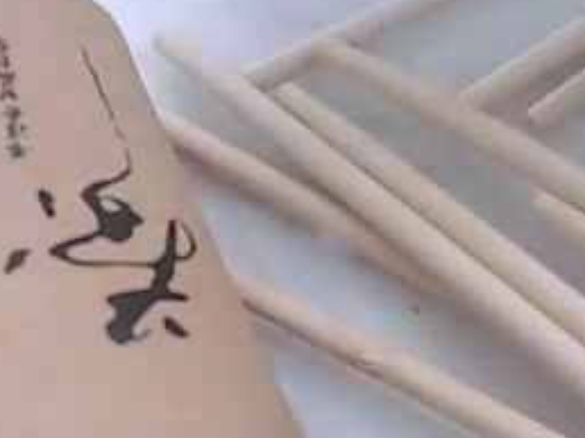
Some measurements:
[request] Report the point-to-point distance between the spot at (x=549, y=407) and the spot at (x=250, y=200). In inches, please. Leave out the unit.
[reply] 2.1
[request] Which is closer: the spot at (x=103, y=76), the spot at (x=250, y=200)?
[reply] spot at (x=103, y=76)
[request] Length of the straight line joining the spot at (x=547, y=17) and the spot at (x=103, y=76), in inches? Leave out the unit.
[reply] 2.7
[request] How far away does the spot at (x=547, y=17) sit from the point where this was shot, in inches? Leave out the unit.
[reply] 6.2
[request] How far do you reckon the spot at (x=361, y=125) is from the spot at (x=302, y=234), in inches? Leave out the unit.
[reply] 0.7
